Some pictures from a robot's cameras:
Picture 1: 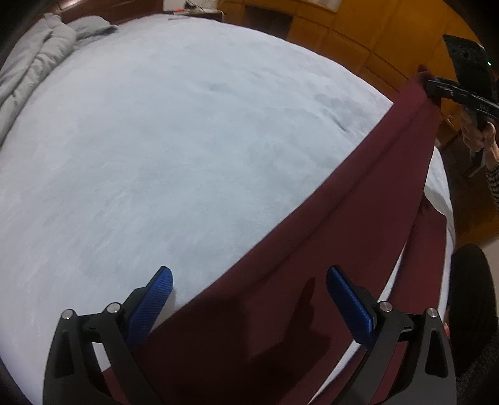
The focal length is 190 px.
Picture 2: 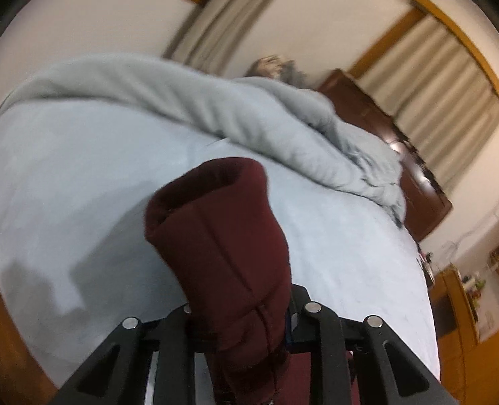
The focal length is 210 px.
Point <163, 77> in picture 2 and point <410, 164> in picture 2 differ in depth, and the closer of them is point <163, 77> in picture 2.
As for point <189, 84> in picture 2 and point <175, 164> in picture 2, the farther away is point <189, 84> in picture 2.
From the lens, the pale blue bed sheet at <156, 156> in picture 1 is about 21 cm away.
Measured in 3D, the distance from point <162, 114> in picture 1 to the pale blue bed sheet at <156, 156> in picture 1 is 9 cm.
